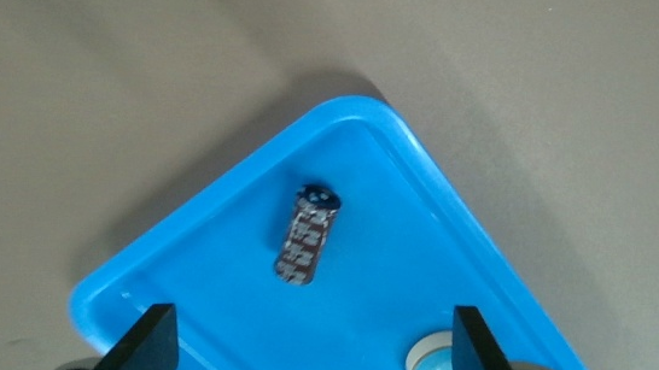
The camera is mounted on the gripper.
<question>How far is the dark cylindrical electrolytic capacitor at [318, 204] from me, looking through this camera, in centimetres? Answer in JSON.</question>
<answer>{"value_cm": 28.6}</answer>
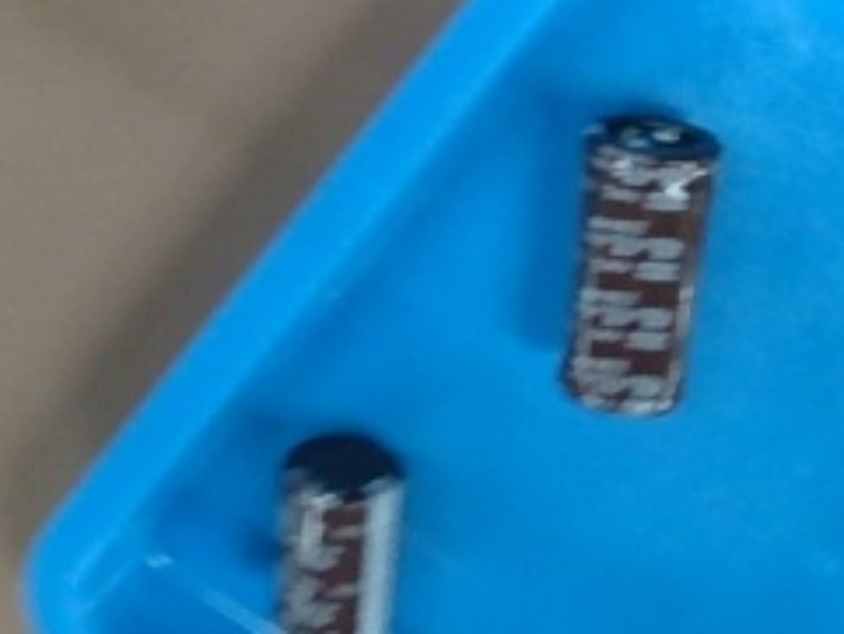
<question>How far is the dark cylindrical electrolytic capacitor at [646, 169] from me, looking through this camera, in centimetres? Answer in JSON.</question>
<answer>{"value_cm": 27.5}</answer>
